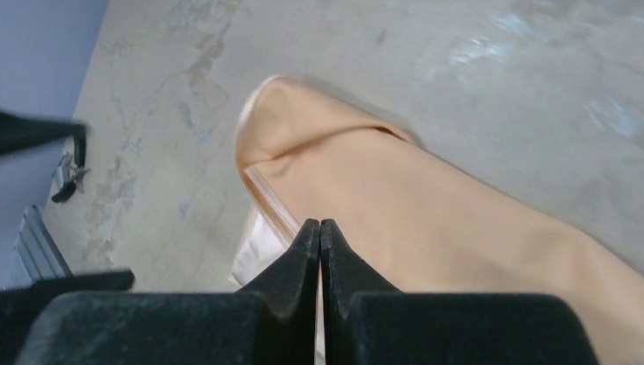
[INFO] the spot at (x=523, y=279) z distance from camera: 17.6 cm
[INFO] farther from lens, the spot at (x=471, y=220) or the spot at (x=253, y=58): The spot at (x=253, y=58)
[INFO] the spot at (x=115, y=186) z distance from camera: 44.8 cm
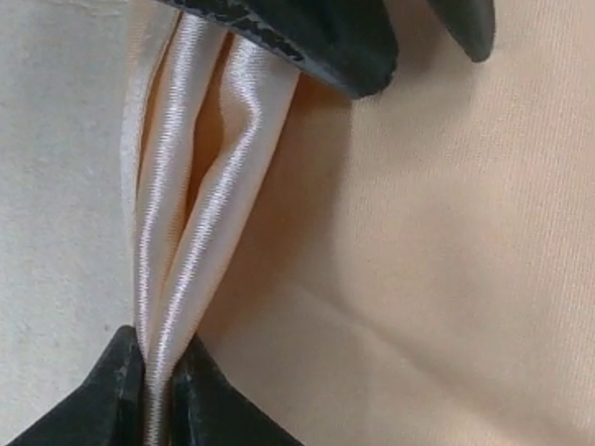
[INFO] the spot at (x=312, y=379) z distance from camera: 15.2 cm
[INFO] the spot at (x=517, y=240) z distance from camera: 14.2 cm
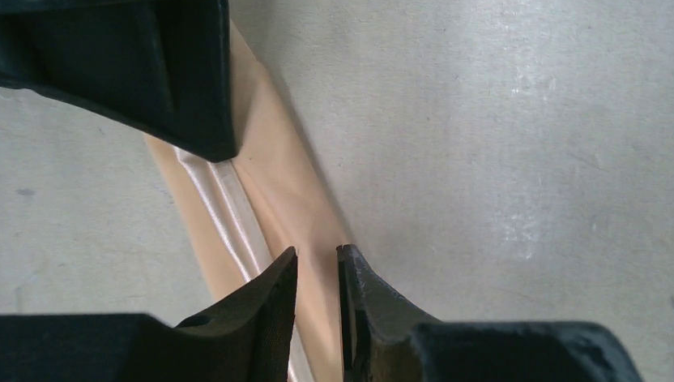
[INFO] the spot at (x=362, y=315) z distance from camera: 7.9 cm
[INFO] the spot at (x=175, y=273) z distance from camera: 19.8 cm
